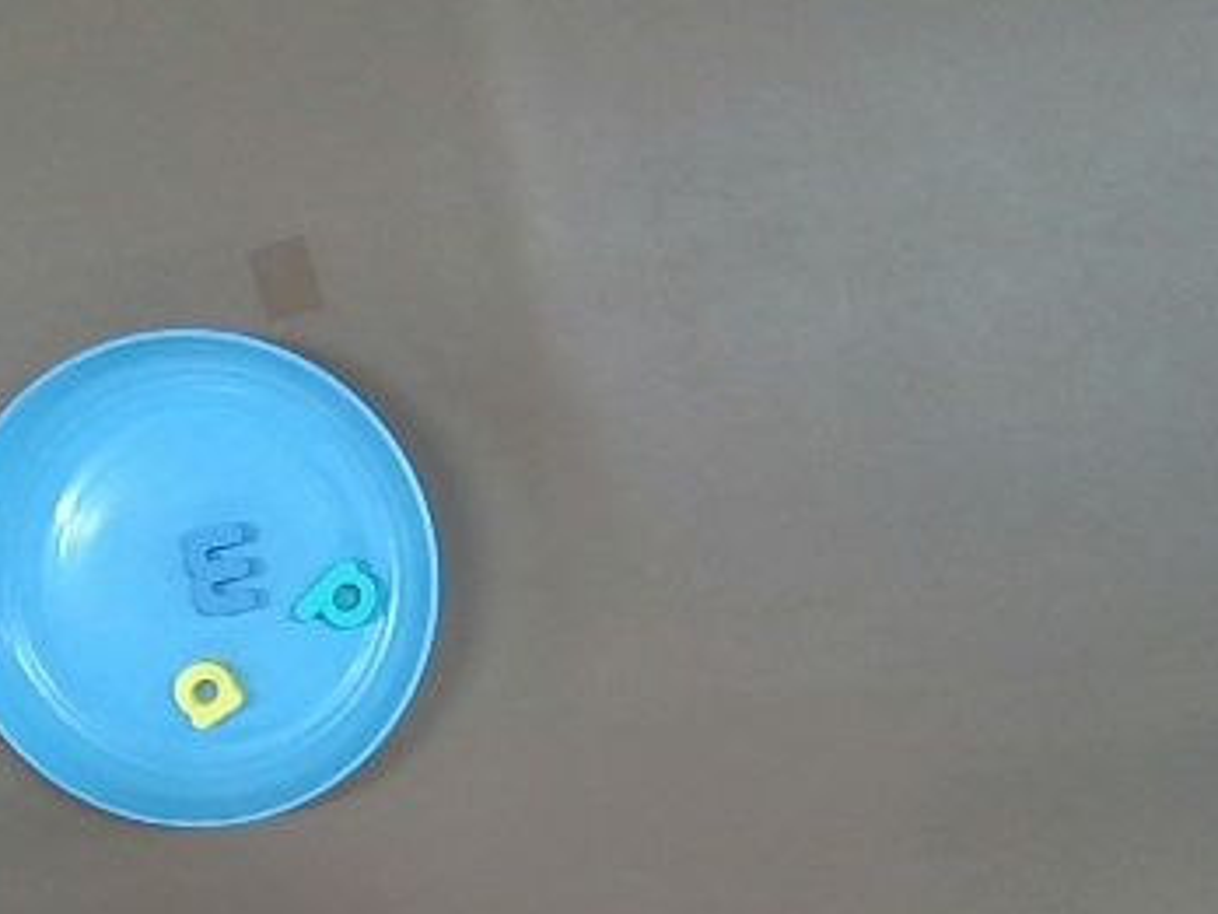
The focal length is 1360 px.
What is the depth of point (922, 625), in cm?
56.3
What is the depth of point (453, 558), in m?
0.562
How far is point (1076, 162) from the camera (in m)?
0.541
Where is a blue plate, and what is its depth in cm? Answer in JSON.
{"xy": [194, 551], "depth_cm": 55.7}
